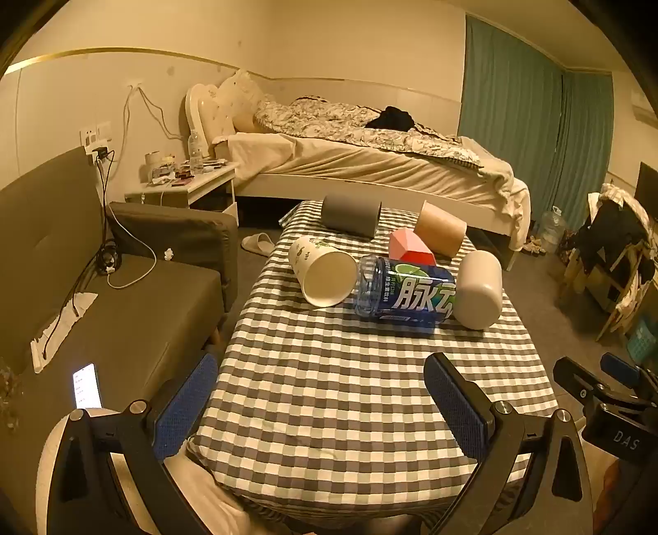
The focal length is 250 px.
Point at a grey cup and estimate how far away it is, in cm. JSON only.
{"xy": [350, 213], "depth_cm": 42.4}
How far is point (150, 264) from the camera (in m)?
0.68
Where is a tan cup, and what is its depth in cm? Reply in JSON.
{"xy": [440, 229], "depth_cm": 38.3}
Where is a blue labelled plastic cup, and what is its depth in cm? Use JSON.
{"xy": [404, 291], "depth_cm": 25.3}
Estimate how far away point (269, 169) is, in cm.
127.2
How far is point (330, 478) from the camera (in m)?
0.15
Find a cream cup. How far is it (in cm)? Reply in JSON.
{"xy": [478, 289], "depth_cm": 25.3}
